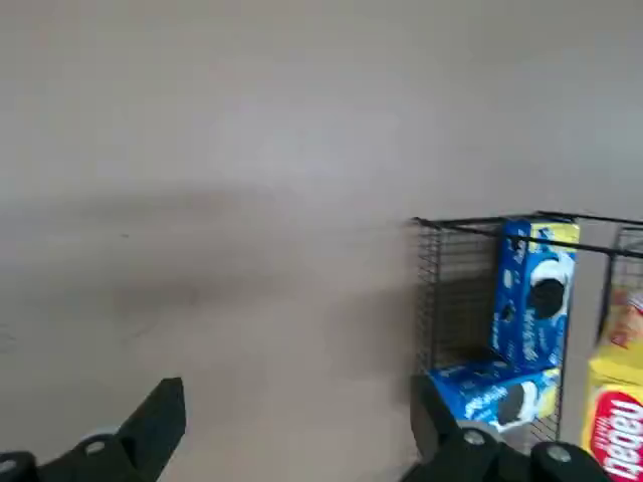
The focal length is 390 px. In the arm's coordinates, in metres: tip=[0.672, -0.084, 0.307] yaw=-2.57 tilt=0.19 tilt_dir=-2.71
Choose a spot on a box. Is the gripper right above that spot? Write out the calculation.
Box: pixel (534, 270)
Where the gripper would land: (268, 255)
Gap right in the picture ≈ 0.300 m
Gap up in the picture ≈ -0.021 m
Picture right, in the arm's axes = (cos(yaw), sin(yaw)) = (cos(-2.57), sin(-2.57)) = (-0.841, -0.541)
Picture up, in the arm's axes = (-sin(yaw), cos(yaw)) = (0.541, -0.841)
Move = gap right × picture right + gap up × picture up = 0.300 × (-0.841, -0.541) + (-0.021) × (0.541, -0.841) = (-0.264, -0.145) m
New position = tip + move = (0.672, -0.084) + (-0.264, -0.145) = (0.408, -0.229) m
Length of the move = √((-0.264)² + (-0.145)²) = 0.301 m
Lined up (within 0.02 m)? 0.301 ≥ 0.02, so no
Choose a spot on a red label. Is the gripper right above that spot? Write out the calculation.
Red label: pixel (617, 432)
Where the gripper would land: (268, 255)
Gap right in the picture ≈ 0.186 m
Gap up in the picture ≈ -0.066 m
Picture right, in the arm's axes = (cos(yaw), sin(yaw)) = (cos(-2.57), sin(-2.57)) = (-0.841, -0.541)
Picture up, in the arm's axes = (-sin(yaw), cos(yaw)) = (0.541, -0.841)
Move = gap right × picture right + gap up × picture up = 0.186 × (-0.841, -0.541) + (-0.066) × (0.541, -0.841) = (-0.192, -0.045) m
New position = tip + move = (0.672, -0.084) + (-0.192, -0.045) = (0.480, -0.129) m
Length of the move = √((-0.192)² + (-0.045)²) = 0.197 m
Lined up (within 0.02 m)? 0.197 ≥ 0.02, so no
